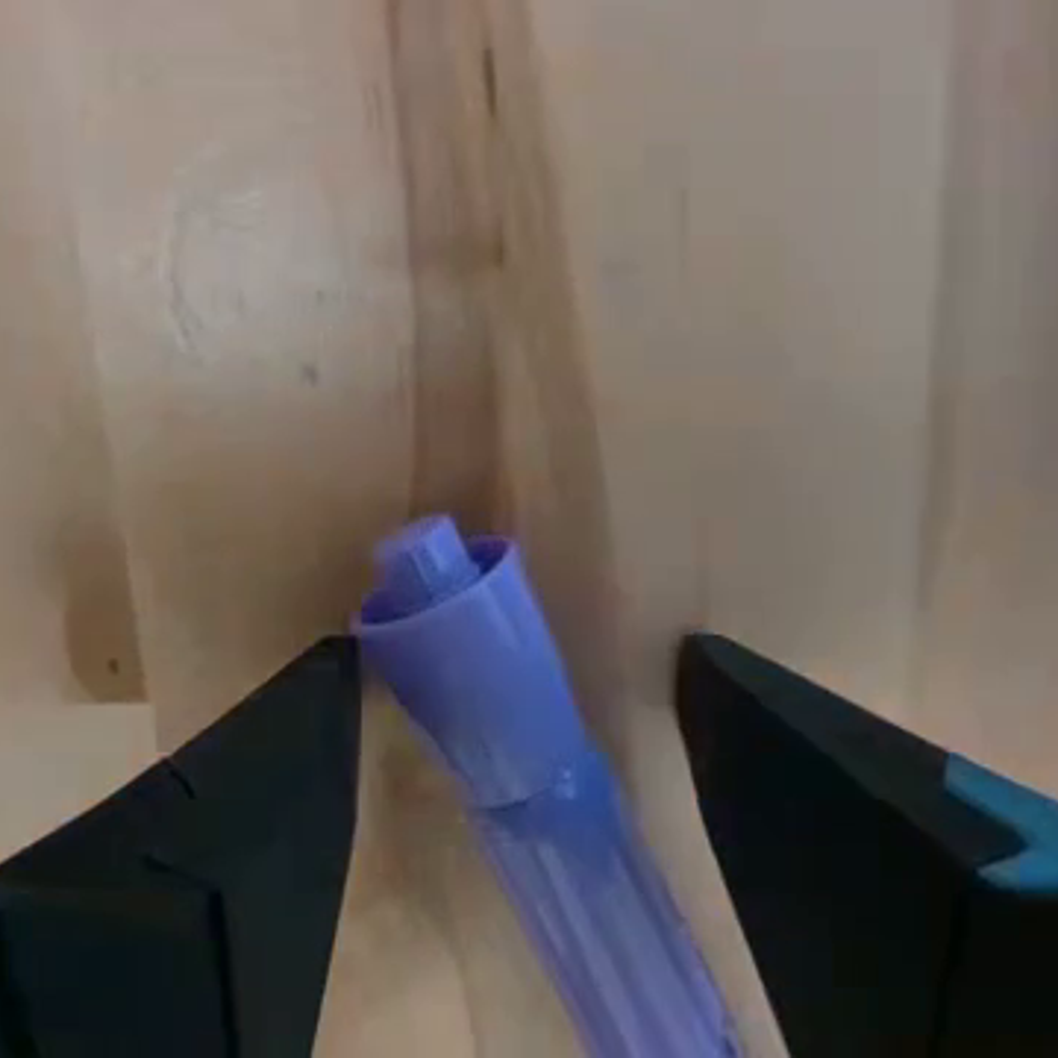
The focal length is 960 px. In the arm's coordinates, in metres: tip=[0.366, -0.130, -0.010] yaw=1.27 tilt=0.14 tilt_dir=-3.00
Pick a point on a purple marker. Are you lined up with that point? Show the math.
Purple marker: pixel (451, 627)
Going straight down, the gripper lands at: (542, 683)
Gap right in the picture ≈ -0.010 m
Gap up in the picture ≈ 0.011 m
Picture right, in the arm's axes = (cos(yaw), sin(yaw)) = (cos(1.27), sin(1.27)) = (0.296, 0.955)
Picture up, in the arm's axes = (-sin(yaw), cos(yaw)) = (-0.955, 0.296)
Move = gap right * picture right + gap up * picture up = -0.010 * (0.296, 0.955) + 0.011 * (-0.955, 0.296) = (-0.013, -0.006) m
Goal = tip + move = (0.366, -0.130) + (-0.013, -0.006) = (0.353, -0.136) m
Distance to move = sqrt((-0.013)^2 + (-0.006)^2) = 0.014 m
Lined up (within 0.02 m)? 0.014 < 0.02, so yes
